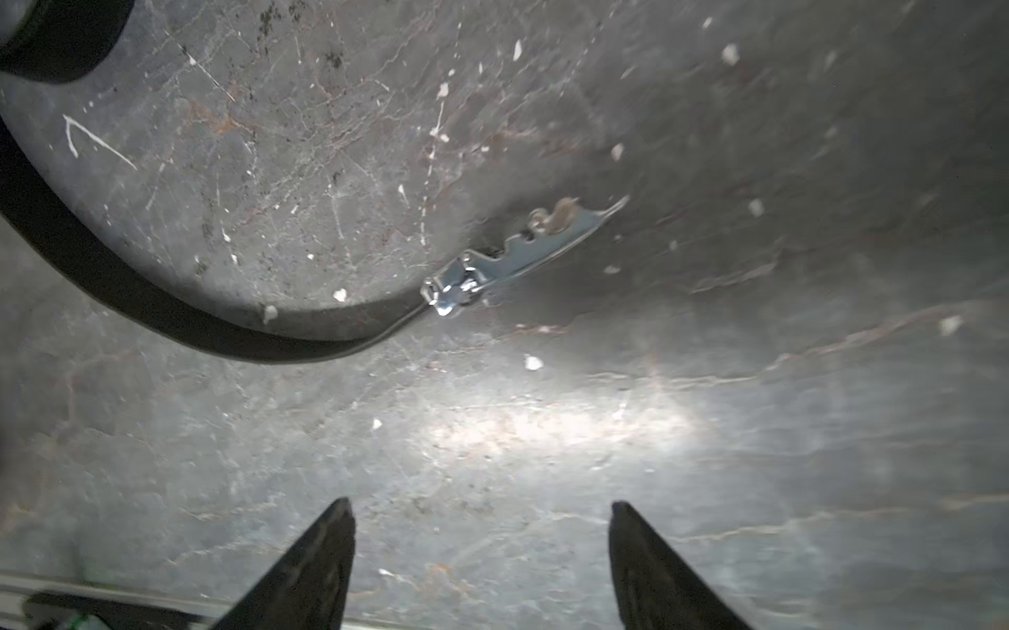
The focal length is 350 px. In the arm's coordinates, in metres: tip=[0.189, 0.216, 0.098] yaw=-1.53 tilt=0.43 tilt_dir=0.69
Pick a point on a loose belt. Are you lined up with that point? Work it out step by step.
Loose belt: pixel (163, 322)
Spot straight below the gripper: (537, 400)
Offset right in the image ≈ -0.239 m
Offset up in the image ≈ 0.029 m
Image right, in the arm's axes = (cos(yaw), sin(yaw)) = (cos(-1.53), sin(-1.53)) = (0.041, -0.999)
Image up, in the arm's axes = (-sin(yaw), cos(yaw)) = (0.999, 0.041)
Move = offset right × image right + offset up × image up = -0.239 × (0.041, -0.999) + 0.029 × (0.999, 0.041) = (0.019, 0.240) m
New position = tip + move = (0.189, 0.216) + (0.019, 0.240) = (0.208, 0.456) m
Distance to move = √(0.019² + 0.240²) = 0.241 m
Lined up (within 0.02 m)? 0.241 ≥ 0.02, so no
